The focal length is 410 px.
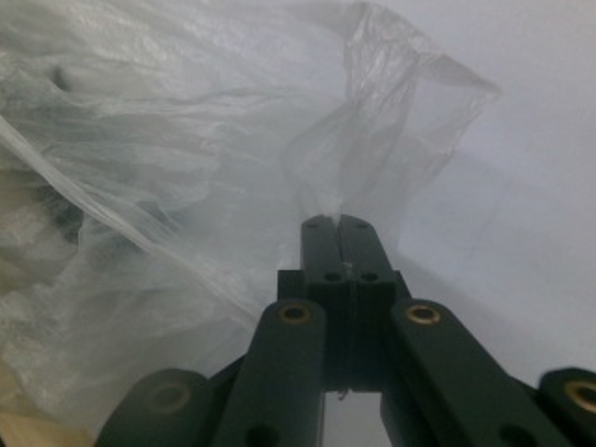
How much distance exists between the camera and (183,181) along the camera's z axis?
0.217 m

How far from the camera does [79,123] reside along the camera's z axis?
0.224 metres

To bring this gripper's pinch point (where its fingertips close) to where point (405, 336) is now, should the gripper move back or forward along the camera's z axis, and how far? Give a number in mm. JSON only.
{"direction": "back", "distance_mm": 46}

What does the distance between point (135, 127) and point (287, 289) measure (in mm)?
178

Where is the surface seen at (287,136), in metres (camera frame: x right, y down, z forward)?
(-0.006, -0.050, 0.233)

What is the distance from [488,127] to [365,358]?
0.208 m

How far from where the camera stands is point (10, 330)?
0.562 feet

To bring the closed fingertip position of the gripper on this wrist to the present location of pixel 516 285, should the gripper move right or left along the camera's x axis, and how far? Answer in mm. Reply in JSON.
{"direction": "right", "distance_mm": 95}

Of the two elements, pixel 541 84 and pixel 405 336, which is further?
pixel 541 84

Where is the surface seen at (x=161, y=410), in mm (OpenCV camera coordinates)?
(-18, 25, 53)

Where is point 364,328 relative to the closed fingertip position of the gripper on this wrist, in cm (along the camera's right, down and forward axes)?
(0.5, 1.5, -3.0)

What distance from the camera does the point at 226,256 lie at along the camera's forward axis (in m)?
0.199

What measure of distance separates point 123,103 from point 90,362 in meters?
0.145

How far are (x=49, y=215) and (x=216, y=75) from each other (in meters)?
0.126

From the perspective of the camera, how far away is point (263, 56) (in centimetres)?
26.2

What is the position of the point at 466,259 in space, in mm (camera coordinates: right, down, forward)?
(82, 18, 198)

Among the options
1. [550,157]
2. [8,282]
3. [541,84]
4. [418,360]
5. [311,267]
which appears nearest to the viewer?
[418,360]

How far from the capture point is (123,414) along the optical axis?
0.173 ft

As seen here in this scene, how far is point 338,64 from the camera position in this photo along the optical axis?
10.46 inches

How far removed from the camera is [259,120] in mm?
237

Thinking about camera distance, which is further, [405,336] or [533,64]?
[533,64]

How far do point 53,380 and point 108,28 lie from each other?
209 mm

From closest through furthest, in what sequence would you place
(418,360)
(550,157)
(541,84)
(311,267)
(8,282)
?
(418,360), (311,267), (8,282), (550,157), (541,84)

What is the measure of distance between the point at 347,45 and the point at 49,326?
0.239 meters

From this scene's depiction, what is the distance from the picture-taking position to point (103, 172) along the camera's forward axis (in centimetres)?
21.3

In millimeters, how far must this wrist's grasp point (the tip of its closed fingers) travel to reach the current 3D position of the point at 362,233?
10
